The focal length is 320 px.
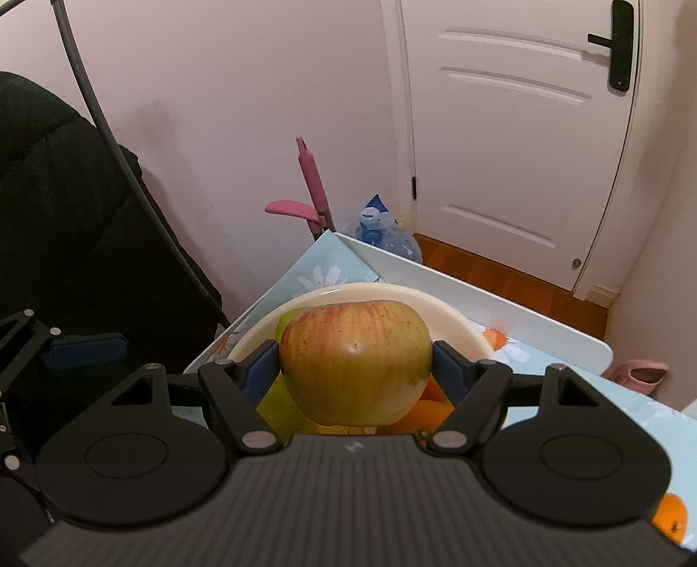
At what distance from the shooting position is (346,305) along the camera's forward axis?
0.127 m

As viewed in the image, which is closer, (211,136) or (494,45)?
(211,136)

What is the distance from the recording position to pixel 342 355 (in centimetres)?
11.0

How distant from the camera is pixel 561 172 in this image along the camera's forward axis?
2.827 feet

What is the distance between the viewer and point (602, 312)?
1.020m

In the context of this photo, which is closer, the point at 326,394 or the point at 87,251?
the point at 326,394

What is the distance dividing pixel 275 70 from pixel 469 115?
0.645 metres

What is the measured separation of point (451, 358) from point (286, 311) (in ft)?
0.548

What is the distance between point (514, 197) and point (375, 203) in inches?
20.63

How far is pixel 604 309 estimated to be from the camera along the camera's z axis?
40.36 inches

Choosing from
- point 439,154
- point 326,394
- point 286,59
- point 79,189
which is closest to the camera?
point 326,394

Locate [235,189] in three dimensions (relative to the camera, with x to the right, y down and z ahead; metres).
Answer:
(-0.279, -0.187, 0.717)

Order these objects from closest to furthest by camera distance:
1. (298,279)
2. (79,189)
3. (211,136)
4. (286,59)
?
(298,279) → (79,189) → (211,136) → (286,59)

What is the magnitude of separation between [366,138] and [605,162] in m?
0.803

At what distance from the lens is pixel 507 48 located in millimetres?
713

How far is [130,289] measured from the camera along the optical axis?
15.93 inches

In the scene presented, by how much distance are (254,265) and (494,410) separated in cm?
84.9

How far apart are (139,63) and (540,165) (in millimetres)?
1123

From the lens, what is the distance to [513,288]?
1.207m

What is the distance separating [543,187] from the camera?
0.944 metres

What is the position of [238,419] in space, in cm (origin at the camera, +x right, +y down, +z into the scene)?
(-2.6, 3.3, 6.3)

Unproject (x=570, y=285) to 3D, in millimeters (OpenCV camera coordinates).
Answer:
(877, 64, 1100)

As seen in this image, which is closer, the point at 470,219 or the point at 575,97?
the point at 575,97
